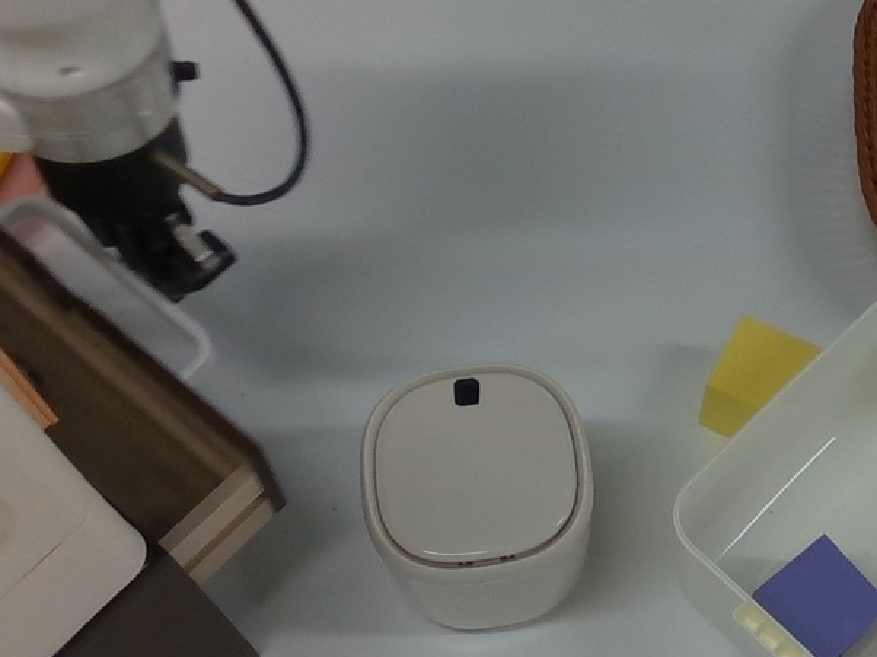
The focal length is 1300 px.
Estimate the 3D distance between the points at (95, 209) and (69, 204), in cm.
1.5
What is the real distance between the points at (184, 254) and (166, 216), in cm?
3.1
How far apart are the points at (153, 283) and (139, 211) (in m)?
0.104
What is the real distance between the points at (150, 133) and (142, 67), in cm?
4.1
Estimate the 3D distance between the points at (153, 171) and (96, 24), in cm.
10.9
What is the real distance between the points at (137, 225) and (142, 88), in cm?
12.1
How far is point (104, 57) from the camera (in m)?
0.568
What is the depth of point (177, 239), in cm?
69.6
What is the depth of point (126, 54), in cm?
57.6
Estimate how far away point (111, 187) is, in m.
0.642
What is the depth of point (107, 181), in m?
0.638
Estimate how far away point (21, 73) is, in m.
0.562
